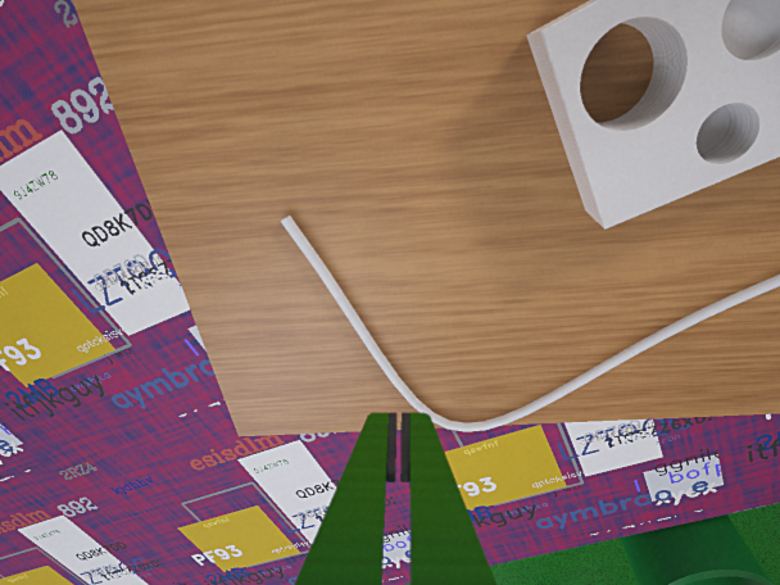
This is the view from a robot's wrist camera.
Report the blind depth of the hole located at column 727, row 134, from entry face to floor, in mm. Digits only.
18
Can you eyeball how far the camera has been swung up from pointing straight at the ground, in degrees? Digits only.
29
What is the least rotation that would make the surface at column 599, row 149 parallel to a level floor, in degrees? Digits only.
0
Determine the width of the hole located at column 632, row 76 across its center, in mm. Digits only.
38
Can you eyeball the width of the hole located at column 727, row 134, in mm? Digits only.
23
